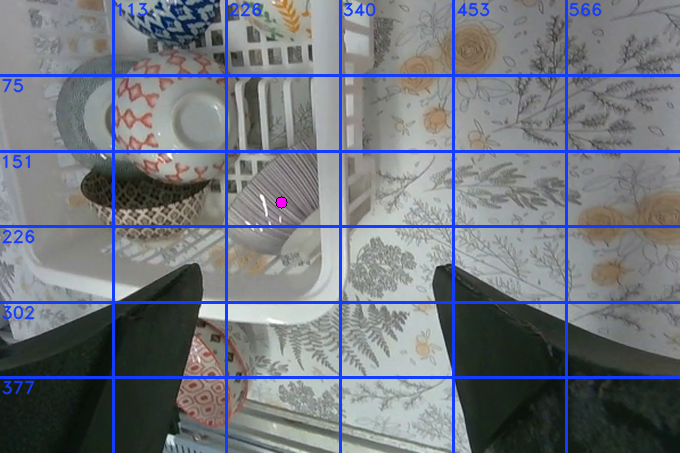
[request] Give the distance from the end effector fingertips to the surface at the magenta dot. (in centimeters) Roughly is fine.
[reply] 16 cm.
